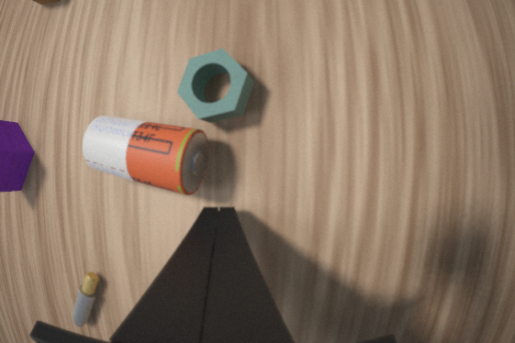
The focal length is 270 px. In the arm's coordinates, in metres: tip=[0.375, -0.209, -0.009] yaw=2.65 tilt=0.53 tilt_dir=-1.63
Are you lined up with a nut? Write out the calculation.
Nut: pixel (200, 78)
Spot straight below the gripper: (224, 209)
Offset right in the image ≈ -0.007 m
Offset up in the image ≈ 0.056 m
Image right, in the arm's axes = (cos(yaw), sin(yaw)) = (cos(2.65), sin(2.65)) = (-0.882, 0.472)
Image up, in the arm's axes = (-sin(yaw), cos(yaw)) = (-0.472, -0.882)
Move = offset right · image right + offset up · image up = -0.007 · (-0.882, 0.472) + 0.056 · (-0.472, -0.882) = (-0.020, -0.053) m
Goal = tip + move = (0.375, -0.209) + (-0.020, -0.053) = (0.355, -0.262) m
Length of the move = √((-0.020)² + (-0.053)²) = 0.057 m
Lined up (within 0.02 m)? 0.057 ≥ 0.02, so no
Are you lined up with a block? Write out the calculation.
Block: pixel (0, 156)
Spot straight below the gripper: (224, 209)
Offset right in the image ≈ -0.139 m
Offset up in the image ≈ 0.023 m
Image right, in the arm's axes = (cos(yaw), sin(yaw)) = (cos(2.65), sin(2.65)) = (-0.882, 0.472)
Image up, in the arm's axes = (-sin(yaw), cos(yaw)) = (-0.472, -0.882)
Move = offset right · image right + offset up · image up = -0.139 · (-0.882, 0.472) + 0.023 · (-0.472, -0.882) = (0.112, -0.086) m
Goal = tip + move = (0.375, -0.209) + (0.112, -0.086) = (0.487, -0.295) m
Length of the move = √(0.112² + (-0.086)²) = 0.141 m
Lined up (within 0.02 m)? 0.141 ≥ 0.02, so no
